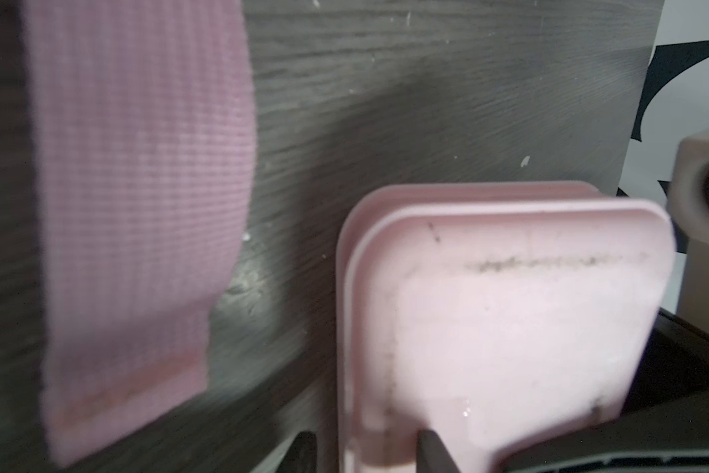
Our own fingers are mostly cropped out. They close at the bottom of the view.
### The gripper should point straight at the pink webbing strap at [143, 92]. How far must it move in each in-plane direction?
1.2 inches left, 3.4 inches up

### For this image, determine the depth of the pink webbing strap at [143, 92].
approx. 1.8 inches

